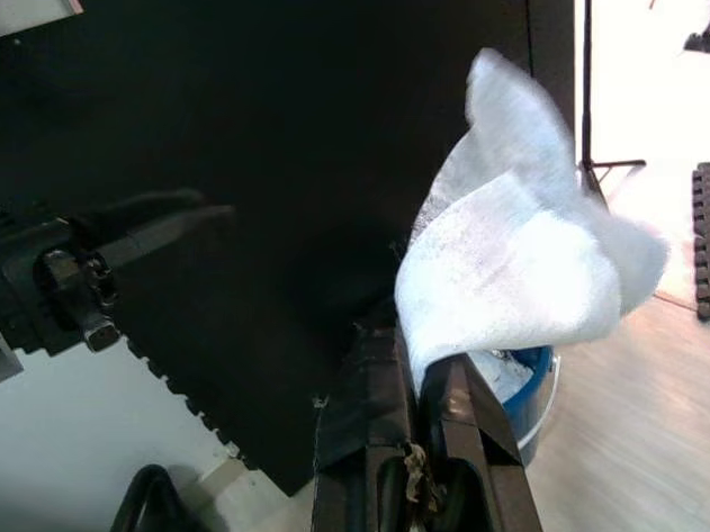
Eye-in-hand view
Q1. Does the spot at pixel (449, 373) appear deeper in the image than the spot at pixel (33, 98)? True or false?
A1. false

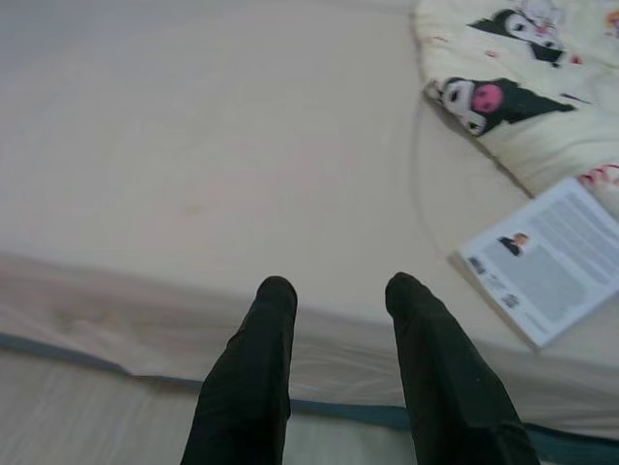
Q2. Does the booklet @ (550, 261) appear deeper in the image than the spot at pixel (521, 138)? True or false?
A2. false

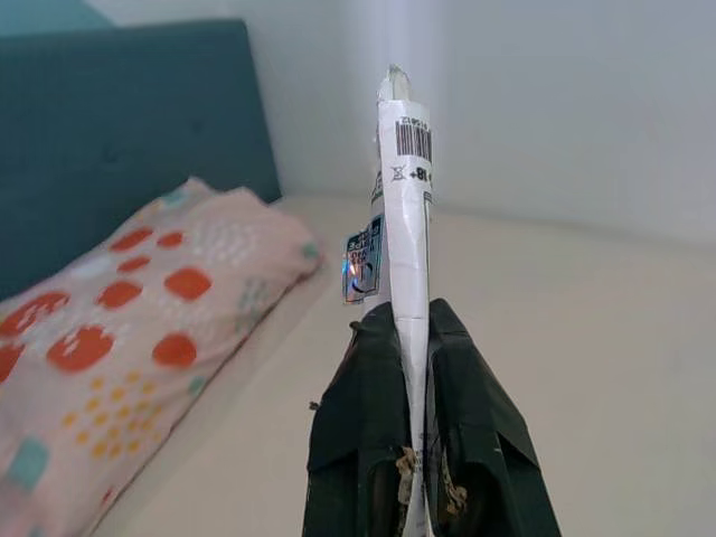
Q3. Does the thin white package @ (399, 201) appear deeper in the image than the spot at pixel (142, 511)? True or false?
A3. false

